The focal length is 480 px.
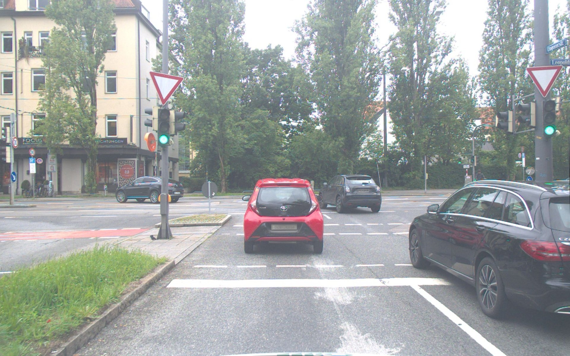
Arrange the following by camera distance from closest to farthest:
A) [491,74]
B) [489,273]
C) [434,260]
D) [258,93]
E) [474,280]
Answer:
[489,273], [474,280], [434,260], [491,74], [258,93]

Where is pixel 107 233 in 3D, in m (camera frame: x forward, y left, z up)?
(13.48, 5.14, -1.57)

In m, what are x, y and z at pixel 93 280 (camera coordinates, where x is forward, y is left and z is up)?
(5.45, 2.23, -1.14)

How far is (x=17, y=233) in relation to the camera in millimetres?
14432

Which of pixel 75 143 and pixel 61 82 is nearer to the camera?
pixel 61 82

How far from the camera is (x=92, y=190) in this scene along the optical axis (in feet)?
144

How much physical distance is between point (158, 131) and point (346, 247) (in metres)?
54.3

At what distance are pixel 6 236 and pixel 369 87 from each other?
33374 millimetres

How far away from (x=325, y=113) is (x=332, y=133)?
75.3 inches

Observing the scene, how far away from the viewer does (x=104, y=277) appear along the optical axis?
18.8ft

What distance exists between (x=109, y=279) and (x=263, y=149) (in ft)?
146

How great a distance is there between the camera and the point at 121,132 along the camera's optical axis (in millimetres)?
49534

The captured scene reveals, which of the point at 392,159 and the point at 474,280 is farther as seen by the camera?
the point at 392,159

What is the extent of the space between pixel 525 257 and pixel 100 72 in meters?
45.4

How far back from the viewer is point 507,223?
17.4ft

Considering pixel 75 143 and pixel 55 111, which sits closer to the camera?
pixel 55 111

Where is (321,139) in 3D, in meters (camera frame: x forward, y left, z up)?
(50.71, -3.39, 3.62)

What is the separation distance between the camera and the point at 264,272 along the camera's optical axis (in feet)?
25.2

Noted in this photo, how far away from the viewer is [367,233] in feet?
42.1

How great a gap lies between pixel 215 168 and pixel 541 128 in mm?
35350

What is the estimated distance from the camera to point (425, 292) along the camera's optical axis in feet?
20.9

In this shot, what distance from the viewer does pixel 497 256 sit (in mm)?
5416

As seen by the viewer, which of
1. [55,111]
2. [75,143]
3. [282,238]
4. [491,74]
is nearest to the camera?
[282,238]
